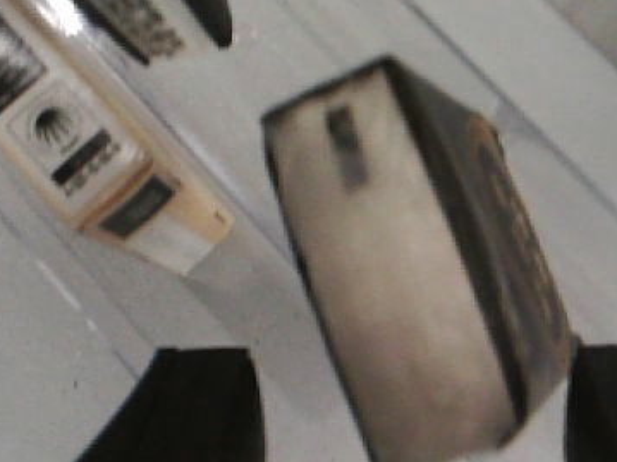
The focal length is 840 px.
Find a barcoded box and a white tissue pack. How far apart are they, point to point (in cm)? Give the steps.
Barcoded box: at (40, 102), depth ≈ 18.8 cm
White tissue pack: at (392, 282), depth ≈ 11.7 cm
Difference in the image plane ≈ 8.4 cm
Depth difference = 18.8 − 11.7 = 7.1 cm
Distance = √(difference in the image plane² + depth difference²) = √(8.4² + 7.1²) = 11.0 cm
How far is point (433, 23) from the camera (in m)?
0.285
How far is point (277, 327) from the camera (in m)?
0.264
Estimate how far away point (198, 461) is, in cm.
8.9
